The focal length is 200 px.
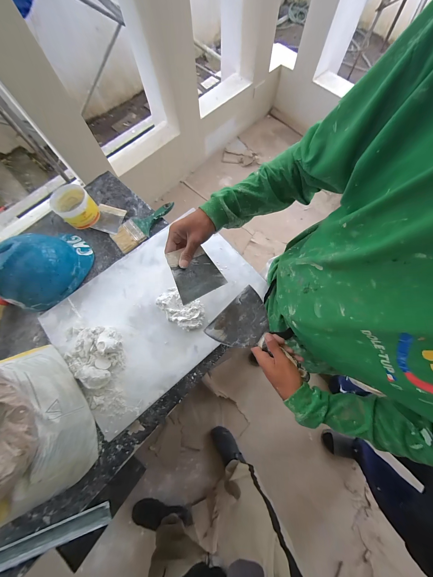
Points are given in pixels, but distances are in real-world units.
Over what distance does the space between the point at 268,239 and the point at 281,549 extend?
1.44 meters

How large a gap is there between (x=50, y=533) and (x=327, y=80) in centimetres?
280.3

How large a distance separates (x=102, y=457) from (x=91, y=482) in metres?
0.06

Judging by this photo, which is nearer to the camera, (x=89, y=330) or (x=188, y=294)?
(x=188, y=294)

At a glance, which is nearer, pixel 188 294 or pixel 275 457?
pixel 188 294

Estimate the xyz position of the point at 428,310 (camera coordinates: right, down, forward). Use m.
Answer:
(0.201, 0.021, 0.191)

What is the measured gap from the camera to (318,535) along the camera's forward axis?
3.335 feet

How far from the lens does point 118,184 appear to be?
0.75m

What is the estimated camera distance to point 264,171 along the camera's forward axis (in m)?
0.36

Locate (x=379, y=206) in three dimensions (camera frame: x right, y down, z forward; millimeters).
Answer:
(171, -87, 212)

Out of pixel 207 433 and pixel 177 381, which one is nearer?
pixel 177 381

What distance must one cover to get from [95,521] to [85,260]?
2.220ft

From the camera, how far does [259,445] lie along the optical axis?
1.17m

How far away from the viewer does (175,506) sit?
1081 mm

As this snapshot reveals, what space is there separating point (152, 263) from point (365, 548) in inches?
68.18

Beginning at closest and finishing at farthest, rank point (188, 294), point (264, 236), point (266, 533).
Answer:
point (188, 294)
point (266, 533)
point (264, 236)

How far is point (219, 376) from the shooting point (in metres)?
1.24

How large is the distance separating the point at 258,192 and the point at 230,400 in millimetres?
1259

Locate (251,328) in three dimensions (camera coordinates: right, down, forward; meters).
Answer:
(0.073, 0.084, 0.424)

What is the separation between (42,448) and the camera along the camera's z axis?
37.1cm

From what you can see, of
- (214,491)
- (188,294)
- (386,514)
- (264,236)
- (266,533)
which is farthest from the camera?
(264,236)

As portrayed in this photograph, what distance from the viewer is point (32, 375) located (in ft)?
1.39

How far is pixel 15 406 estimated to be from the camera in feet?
1.07
